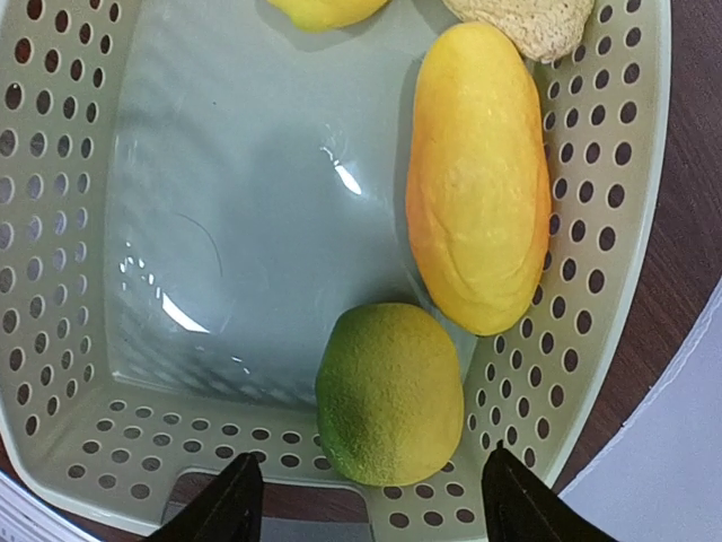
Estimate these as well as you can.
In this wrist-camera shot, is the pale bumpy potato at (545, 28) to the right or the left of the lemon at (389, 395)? right
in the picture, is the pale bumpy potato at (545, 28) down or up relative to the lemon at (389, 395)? up
